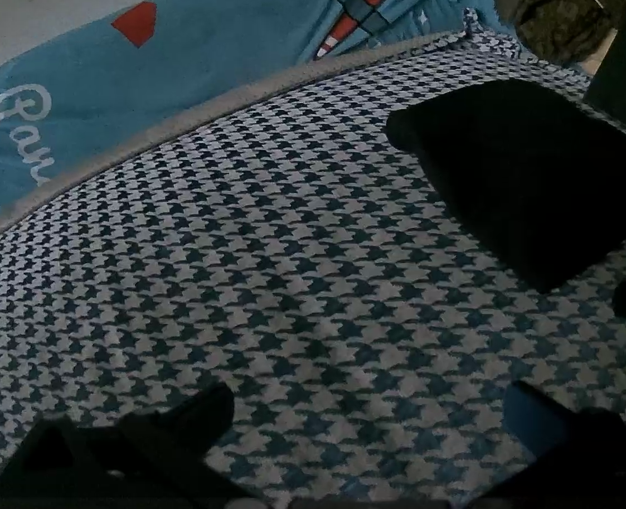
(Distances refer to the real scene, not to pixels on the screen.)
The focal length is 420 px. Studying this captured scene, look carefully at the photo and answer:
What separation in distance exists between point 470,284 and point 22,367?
350 mm

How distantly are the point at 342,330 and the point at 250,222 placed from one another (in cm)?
13.0

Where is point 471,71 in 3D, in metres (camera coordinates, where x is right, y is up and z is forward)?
(0.196, 0.243, 0.485)

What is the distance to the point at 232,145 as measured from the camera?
0.419m

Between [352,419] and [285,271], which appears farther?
[285,271]

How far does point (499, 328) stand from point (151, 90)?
0.445 meters

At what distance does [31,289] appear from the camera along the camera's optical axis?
0.328 m

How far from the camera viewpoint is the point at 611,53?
375 millimetres

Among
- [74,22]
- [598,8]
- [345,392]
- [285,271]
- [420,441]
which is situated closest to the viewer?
[420,441]

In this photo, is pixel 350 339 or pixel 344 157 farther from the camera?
pixel 344 157

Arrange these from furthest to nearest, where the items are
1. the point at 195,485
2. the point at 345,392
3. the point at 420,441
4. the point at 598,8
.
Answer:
1. the point at 598,8
2. the point at 345,392
3. the point at 420,441
4. the point at 195,485

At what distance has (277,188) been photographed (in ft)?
1.187

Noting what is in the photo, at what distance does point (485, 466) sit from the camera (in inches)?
7.35

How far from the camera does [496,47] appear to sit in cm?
58.4

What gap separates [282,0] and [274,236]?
345mm

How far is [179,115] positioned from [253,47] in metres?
0.124

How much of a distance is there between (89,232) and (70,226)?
3.4cm

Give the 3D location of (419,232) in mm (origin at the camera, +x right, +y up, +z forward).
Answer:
(77, 17, 303)

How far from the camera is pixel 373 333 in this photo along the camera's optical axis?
25.2cm

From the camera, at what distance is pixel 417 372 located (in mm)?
228

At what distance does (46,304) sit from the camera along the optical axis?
0.314m

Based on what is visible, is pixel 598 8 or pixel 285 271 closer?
pixel 285 271

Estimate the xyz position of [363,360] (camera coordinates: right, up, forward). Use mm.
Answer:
(29, -62, 241)
